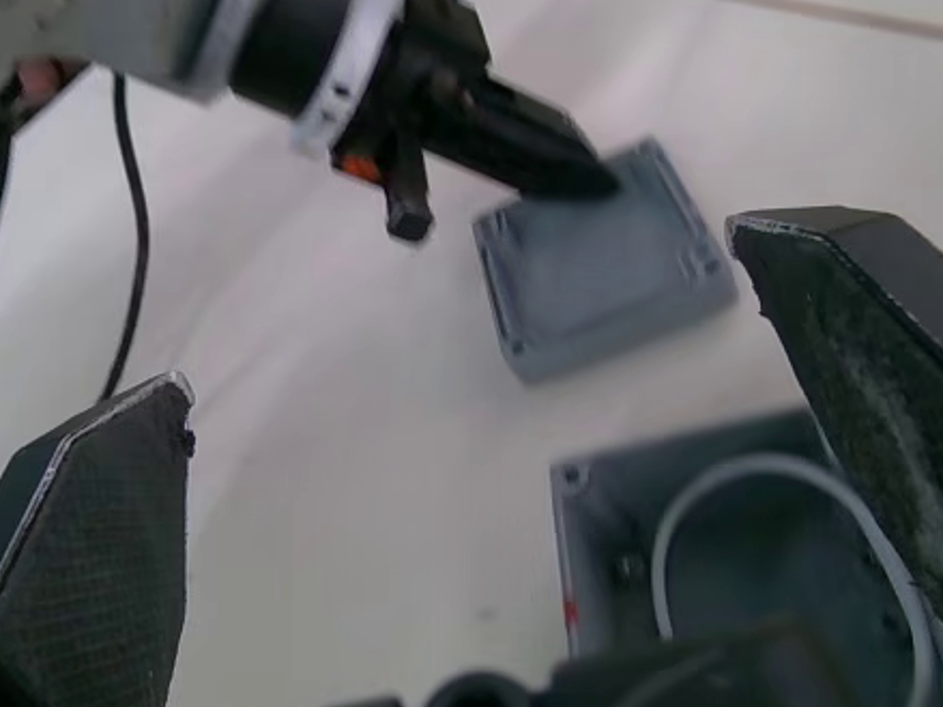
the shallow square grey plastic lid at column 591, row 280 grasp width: 7.2 cm.
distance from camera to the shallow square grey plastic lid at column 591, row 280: 26.8 cm.
